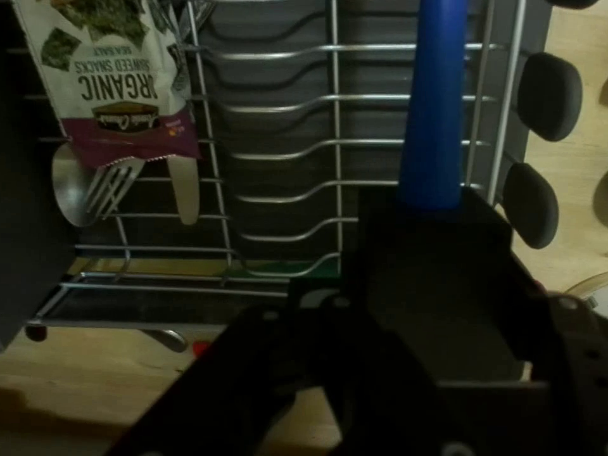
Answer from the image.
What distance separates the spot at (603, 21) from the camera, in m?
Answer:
approx. 0.297 metres
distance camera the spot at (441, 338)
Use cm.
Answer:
approx. 14.3 centimetres
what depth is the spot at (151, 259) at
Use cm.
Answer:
approx. 39.9 centimetres
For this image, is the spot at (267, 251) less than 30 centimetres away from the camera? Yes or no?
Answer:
no
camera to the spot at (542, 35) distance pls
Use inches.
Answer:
approx. 11.8 inches
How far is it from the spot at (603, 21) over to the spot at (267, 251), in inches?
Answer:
approx. 11.4 inches
